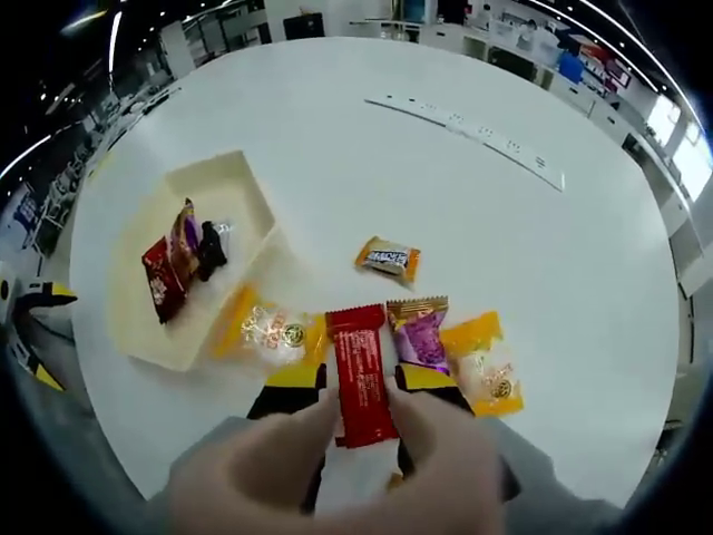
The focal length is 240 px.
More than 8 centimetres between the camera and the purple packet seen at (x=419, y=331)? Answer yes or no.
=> Yes
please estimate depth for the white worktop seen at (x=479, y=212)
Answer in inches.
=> About 7.4 inches
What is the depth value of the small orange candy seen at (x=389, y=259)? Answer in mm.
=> About 158 millimetres
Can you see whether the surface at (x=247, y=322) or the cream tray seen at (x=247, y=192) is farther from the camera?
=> The cream tray seen at (x=247, y=192)
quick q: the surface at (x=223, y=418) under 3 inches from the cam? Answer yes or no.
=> No
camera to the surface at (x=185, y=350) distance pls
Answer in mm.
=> About 134 millimetres
